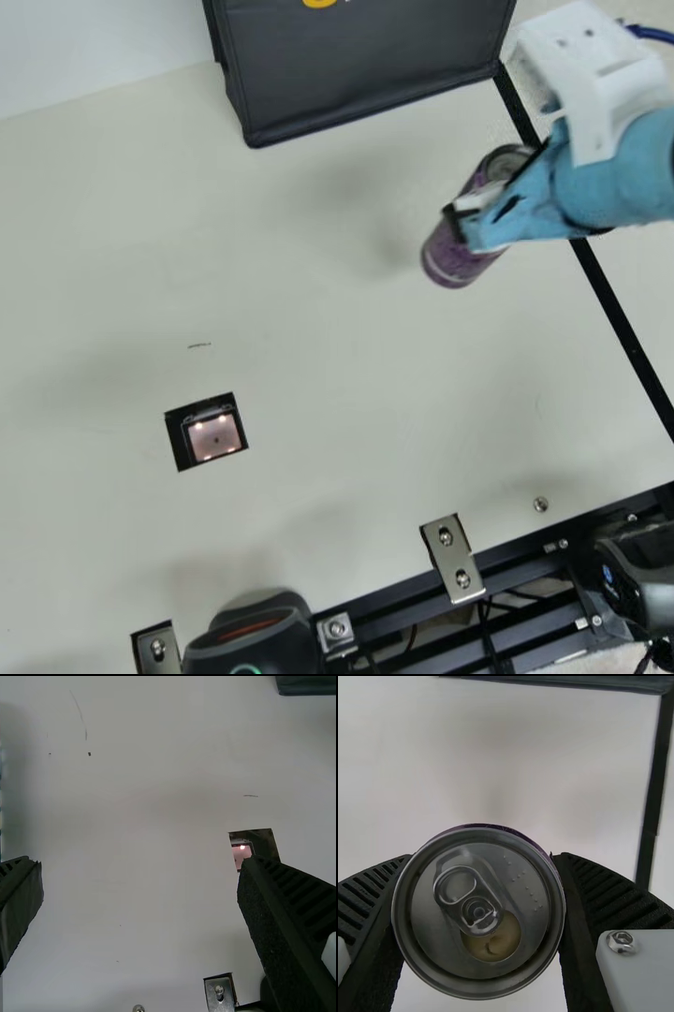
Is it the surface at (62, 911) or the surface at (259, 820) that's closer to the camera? The surface at (62, 911).
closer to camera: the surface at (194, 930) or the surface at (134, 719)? The surface at (194, 930).
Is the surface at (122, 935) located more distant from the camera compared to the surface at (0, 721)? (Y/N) N.
